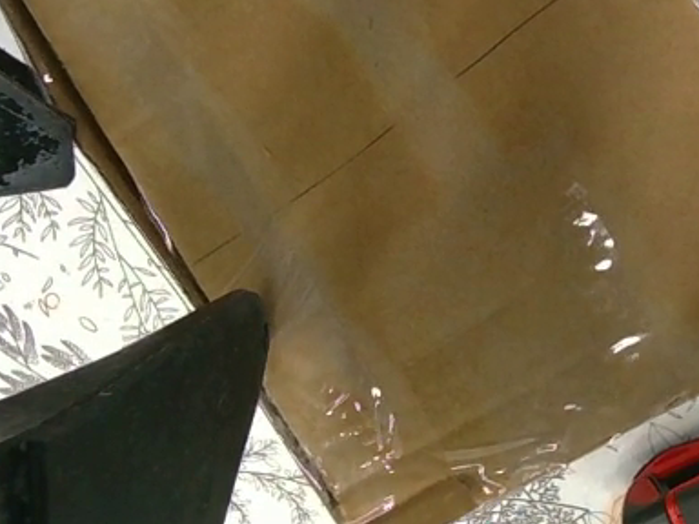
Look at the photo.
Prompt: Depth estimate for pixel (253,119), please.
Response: The depth is 15.6 centimetres.

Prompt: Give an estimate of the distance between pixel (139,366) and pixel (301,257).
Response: Close to 5.5 centimetres.

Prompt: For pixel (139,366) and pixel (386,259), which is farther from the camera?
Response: Pixel (386,259) is more distant.

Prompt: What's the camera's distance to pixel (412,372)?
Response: Estimated at 15.8 centimetres.

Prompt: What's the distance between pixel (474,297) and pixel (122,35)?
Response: ~8.4 centimetres

